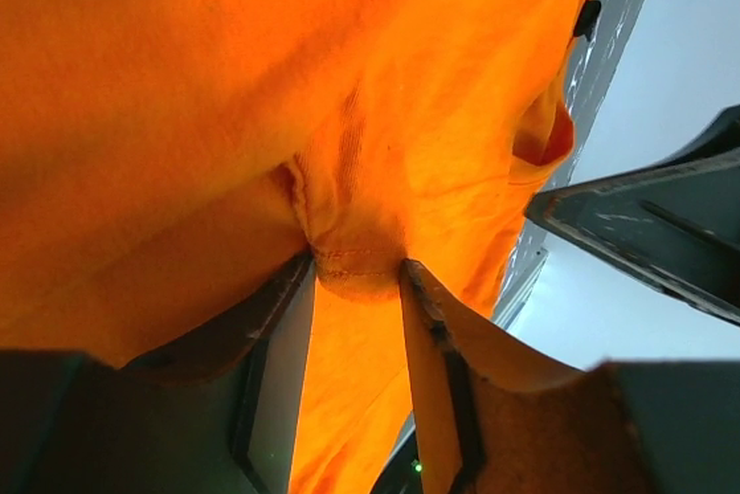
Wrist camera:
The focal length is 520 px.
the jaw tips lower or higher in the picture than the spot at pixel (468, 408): higher
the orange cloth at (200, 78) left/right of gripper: left
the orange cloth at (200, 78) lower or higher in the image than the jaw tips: higher
